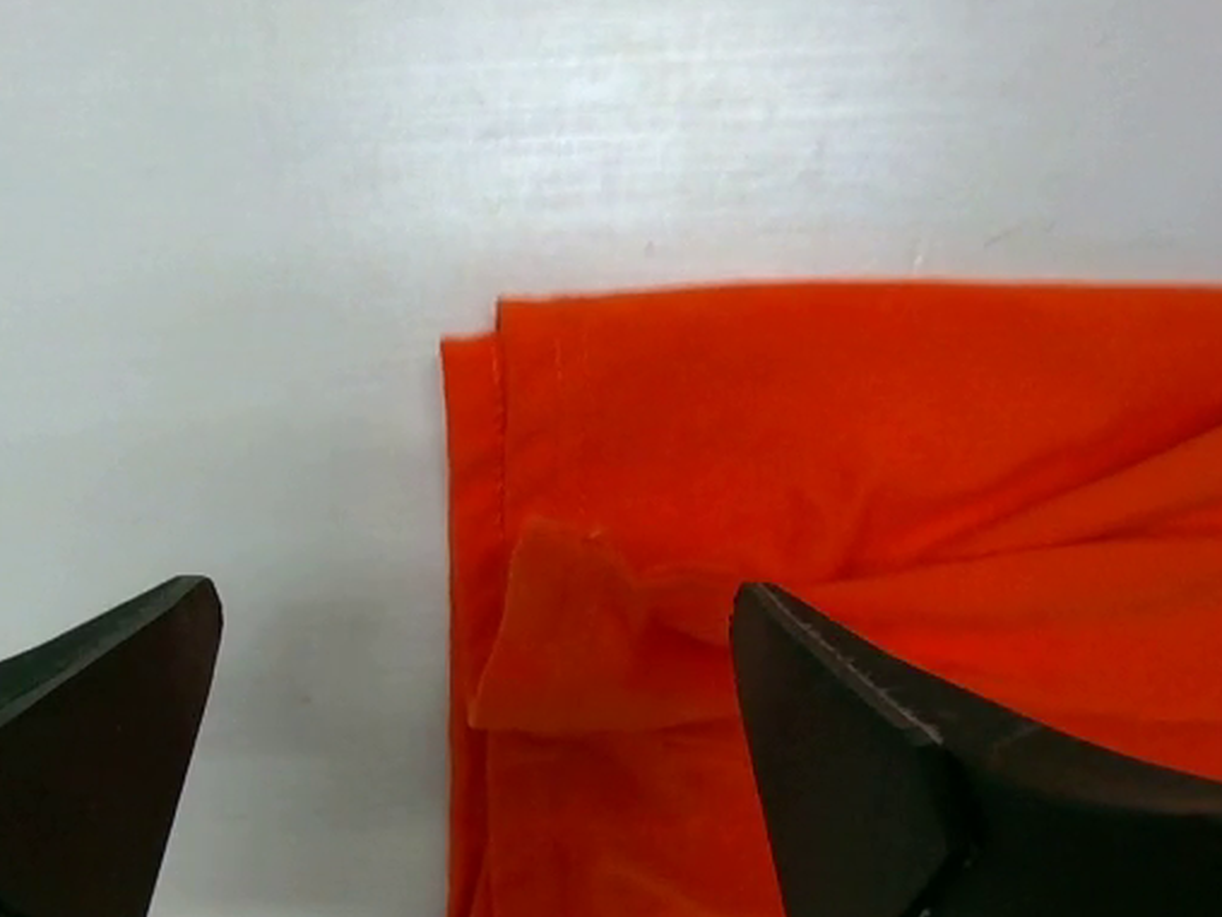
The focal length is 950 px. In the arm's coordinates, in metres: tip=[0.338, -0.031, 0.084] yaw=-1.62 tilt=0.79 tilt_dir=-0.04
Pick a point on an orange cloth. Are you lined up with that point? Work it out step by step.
Orange cloth: at (1028, 484)
Where the gripper would land if lowered vertically: (488, 538)
Gap right in the image: about 0.123 m
Gap up in the image: about 0.012 m
Image right, in the arm's axes = (cos(yaw), sin(yaw)) = (cos(-1.62), sin(-1.62)) = (-0.049, -0.999)
Image up, in the arm's axes = (-sin(yaw), cos(yaw)) = (0.999, -0.049)
Move = gap right * image right + gap up * image up = 0.123 * (-0.049, -0.999) + 0.012 * (0.999, -0.049) = (0.006, -0.123) m
Goal = tip + move = (0.338, -0.031) + (0.006, -0.123) = (0.344, -0.154) m
Length of the move = sqrt(0.006^2 + (-0.123)^2) = 0.123 m
Lined up (within 0.02 m)? 0.123 >= 0.02, so no
